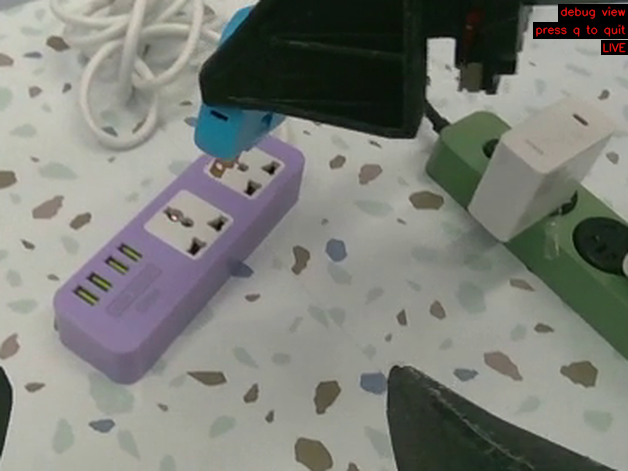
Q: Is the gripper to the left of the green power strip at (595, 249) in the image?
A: Yep.
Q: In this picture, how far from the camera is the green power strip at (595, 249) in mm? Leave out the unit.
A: 339
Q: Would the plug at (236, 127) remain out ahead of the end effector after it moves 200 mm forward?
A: Nope.
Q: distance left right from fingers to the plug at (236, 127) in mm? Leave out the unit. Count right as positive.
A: 10
